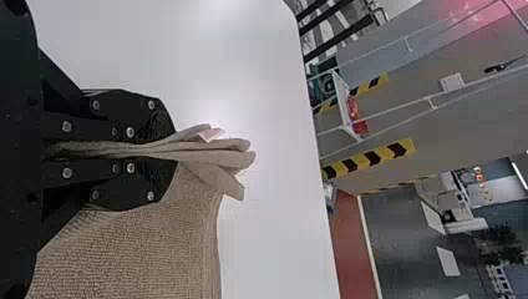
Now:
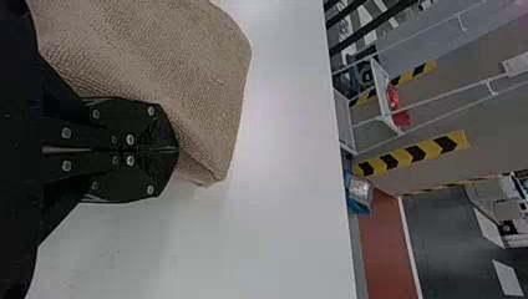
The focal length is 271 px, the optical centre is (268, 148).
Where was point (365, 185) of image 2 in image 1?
[329, 187]
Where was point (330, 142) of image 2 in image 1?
[315, 173]
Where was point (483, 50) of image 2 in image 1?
[426, 68]
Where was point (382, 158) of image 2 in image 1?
[344, 162]
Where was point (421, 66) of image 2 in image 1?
[376, 79]
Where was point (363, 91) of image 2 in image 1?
[325, 100]
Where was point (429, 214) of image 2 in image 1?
[383, 210]
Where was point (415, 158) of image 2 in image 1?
[372, 162]
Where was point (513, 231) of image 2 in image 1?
[452, 219]
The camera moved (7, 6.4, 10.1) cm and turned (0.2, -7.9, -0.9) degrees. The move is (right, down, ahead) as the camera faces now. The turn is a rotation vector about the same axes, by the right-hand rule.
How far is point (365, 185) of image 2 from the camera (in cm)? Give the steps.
Same point in image 1: (329, 187)
Lens distortion: small
Corrected for the turn = (329, 187) rotated by (-0.2, 7.9, 0.9) degrees = (369, 191)
Disparity in y = 191 - 185 = 6 px, too small to triangulate
Estimated depth ≈ 191.6 cm
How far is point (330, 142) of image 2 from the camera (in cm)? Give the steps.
Same point in image 1: (315, 173)
Lens distortion: small
Corrected for the turn = (315, 173) rotated by (-0.2, 7.9, 0.9) degrees = (354, 176)
Disparity in y = 176 - 142 = 34 px
Pixels from centre = 176 - 148 = 28 px
Depth = (focal length × move down - pixels from centre × move ahead) / disparity = (271 × 6.4 - 28 × 10.1) / 34 = (1734.4 - 282.8) / 34 = 1451.6 / 34 = 42.7 cm
